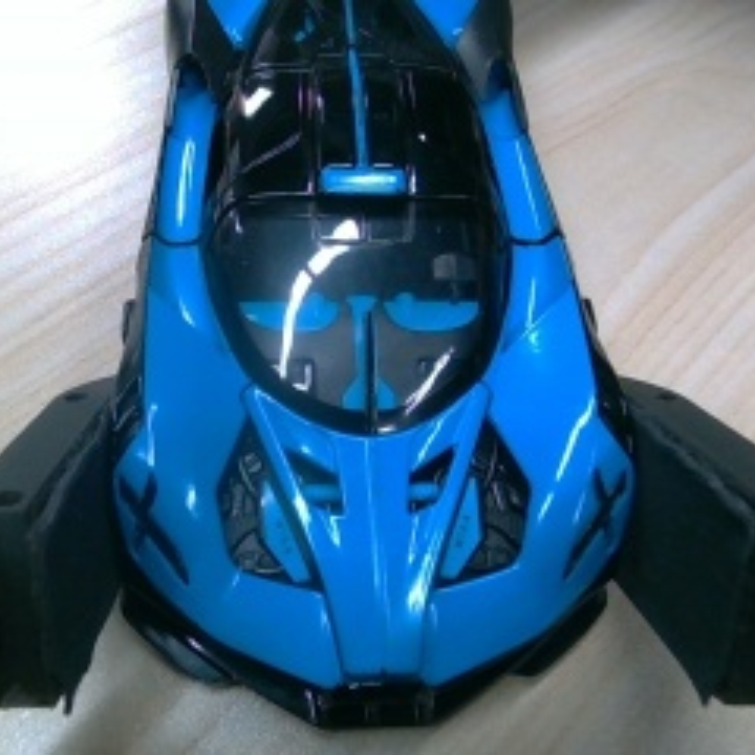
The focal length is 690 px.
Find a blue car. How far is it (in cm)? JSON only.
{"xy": [372, 438], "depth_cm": 7.7}
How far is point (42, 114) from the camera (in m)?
0.152
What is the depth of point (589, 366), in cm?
8.1
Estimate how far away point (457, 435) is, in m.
0.078
